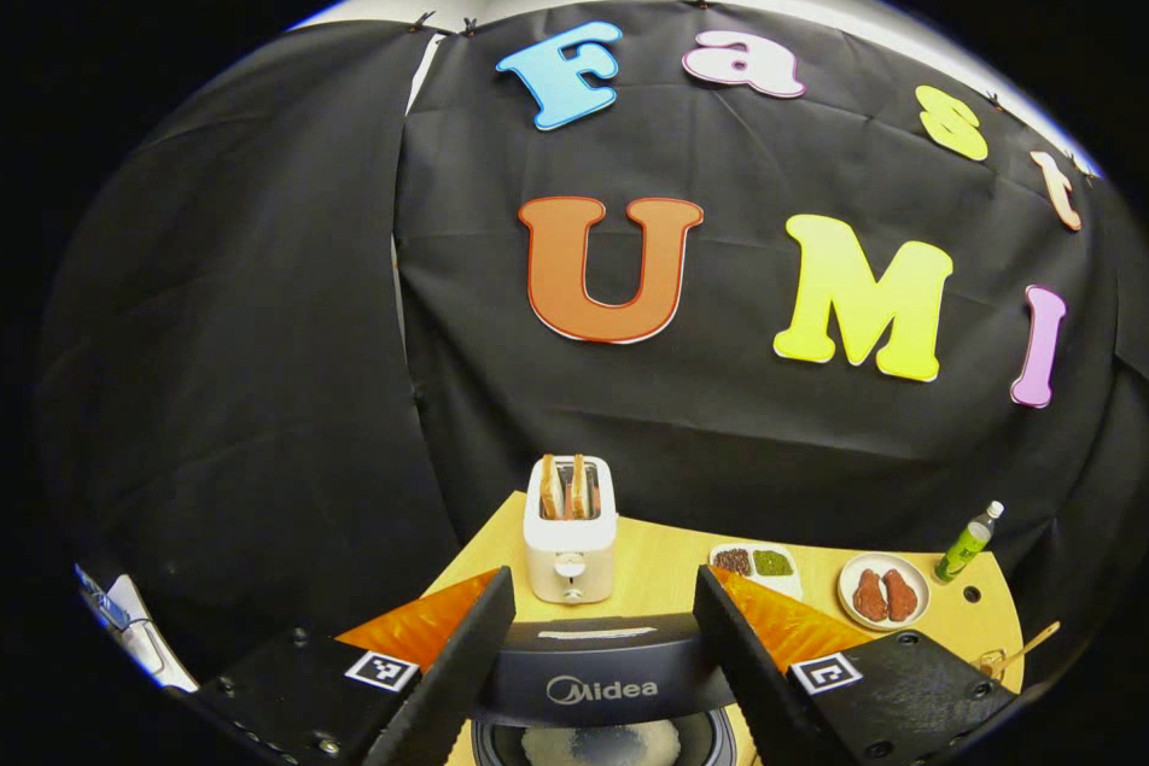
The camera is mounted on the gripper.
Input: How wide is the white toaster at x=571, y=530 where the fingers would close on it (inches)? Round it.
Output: 4in.
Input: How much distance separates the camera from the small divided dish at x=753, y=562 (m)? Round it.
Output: 0.56m.
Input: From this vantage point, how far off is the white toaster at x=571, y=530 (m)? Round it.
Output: 0.42m.
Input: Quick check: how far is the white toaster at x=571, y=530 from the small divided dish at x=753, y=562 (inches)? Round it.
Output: 13in.
